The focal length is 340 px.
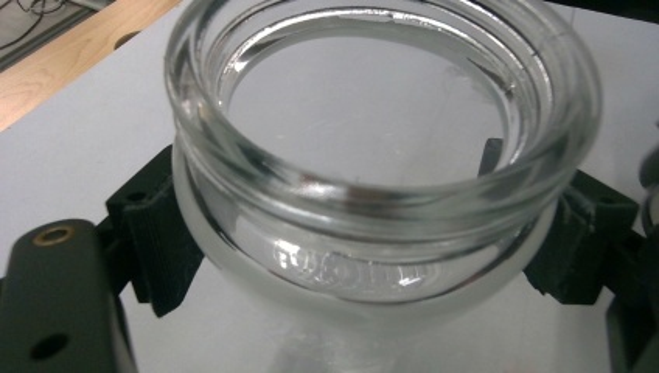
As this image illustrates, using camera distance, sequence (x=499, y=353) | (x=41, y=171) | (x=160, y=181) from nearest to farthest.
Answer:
(x=160, y=181)
(x=499, y=353)
(x=41, y=171)

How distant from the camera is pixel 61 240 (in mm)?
66

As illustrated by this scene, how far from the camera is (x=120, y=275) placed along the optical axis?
0.072 meters

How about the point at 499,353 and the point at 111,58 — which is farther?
the point at 111,58

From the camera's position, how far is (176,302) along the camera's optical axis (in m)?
0.082

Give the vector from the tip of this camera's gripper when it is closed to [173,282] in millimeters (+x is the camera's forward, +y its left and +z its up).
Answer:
(-28, 42, -27)

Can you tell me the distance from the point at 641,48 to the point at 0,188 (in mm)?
576

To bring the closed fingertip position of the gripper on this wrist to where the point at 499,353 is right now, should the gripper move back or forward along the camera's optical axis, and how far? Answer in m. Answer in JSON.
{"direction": "forward", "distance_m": 0.076}

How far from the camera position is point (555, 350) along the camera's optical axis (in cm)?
18.5

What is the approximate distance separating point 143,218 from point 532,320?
0.691 ft

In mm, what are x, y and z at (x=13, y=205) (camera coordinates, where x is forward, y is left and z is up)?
(225, 213, -13)

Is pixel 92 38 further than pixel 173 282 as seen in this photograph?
Yes

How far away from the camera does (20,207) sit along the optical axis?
22.5cm

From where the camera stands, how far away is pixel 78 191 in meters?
0.233

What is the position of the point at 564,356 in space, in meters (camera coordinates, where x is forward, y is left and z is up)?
(0.183, -0.129, -0.093)

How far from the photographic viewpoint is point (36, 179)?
0.237 metres

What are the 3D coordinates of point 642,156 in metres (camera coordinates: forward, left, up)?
(0.263, -0.246, 0.024)

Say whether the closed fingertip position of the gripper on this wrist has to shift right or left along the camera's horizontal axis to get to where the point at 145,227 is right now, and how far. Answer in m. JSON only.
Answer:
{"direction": "left", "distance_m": 0.044}

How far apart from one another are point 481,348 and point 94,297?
191mm

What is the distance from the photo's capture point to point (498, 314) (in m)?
0.195

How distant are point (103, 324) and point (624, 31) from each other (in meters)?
0.501

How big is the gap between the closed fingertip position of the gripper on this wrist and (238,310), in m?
0.127

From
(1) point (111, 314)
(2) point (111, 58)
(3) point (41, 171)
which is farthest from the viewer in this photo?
(2) point (111, 58)

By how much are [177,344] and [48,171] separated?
0.165m

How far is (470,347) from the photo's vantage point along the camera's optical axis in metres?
0.185

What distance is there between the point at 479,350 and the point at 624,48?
355 mm

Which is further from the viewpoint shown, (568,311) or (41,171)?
(41,171)
